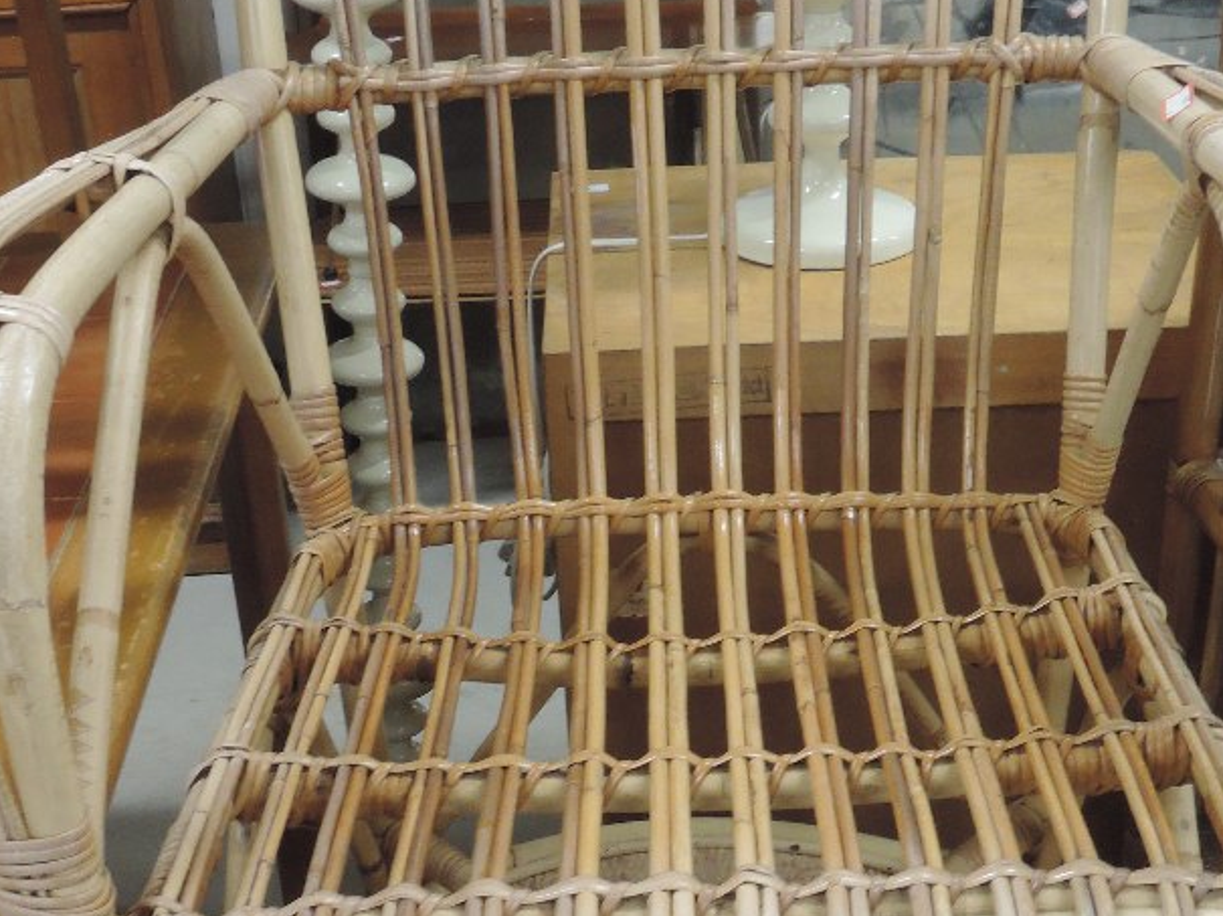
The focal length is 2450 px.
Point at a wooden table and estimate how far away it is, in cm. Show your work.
Pixel: (890, 320)
Endpoints: (544, 336), (1185, 320)
Apparent size = sqrt((1185 - 544)^2 + (336 - 320)^2) = 641 px
Physical size ≈ 42.8 cm
Distance = focal length * physical size / apparent size = 2450 * 42.8 / 641 = 163.6 cm
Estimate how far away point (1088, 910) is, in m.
1.082
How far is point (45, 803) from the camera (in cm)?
101.3
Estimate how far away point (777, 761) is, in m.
1.214
